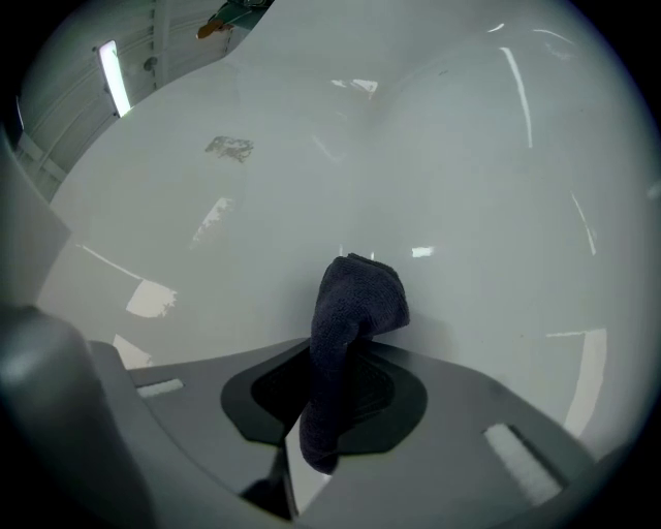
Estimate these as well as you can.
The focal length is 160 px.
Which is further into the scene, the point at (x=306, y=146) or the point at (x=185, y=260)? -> The point at (x=306, y=146).
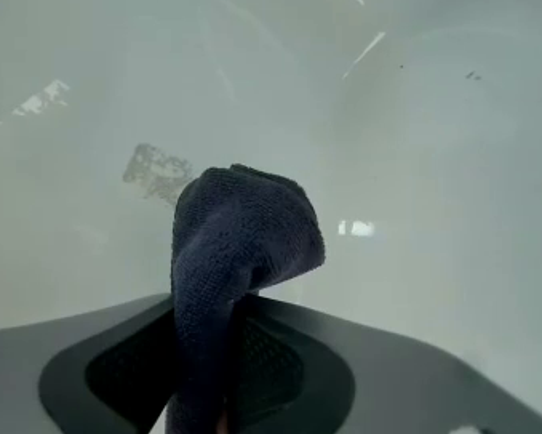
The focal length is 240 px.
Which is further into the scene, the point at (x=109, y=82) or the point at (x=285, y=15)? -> The point at (x=285, y=15).
